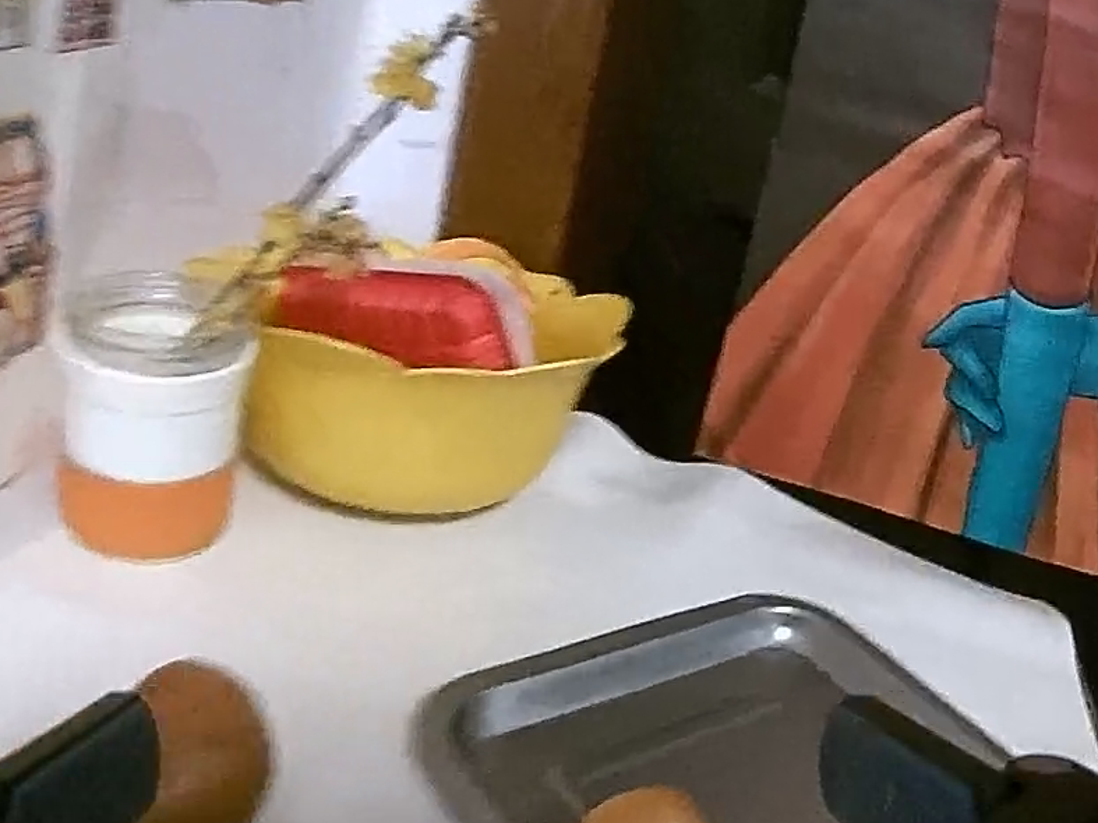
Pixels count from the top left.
1. Assuming identical actual sizes, which would cover fewer pixels: the white-and-orange jar located at (154,449) or the brown oval fruit located at (209,777)?
The white-and-orange jar.
2. Sorting the image centre and the white-and-orange jar located at (154,449) by x descending, which comes first, the object or the centre?
The centre.
3. Is more or less of the white-and-orange jar located at (154,449) found on the photo's left half than on its right half?
More.
4. If you crop this photo a little at a time from the top edge, which of the brown oval fruit located at (209,777) or the white-and-orange jar located at (154,449) gets cut off first?
The white-and-orange jar.
5. Dragging both straight at the camera, does the brown oval fruit located at (209,777) reach it before the white-and-orange jar located at (154,449)?
Yes.
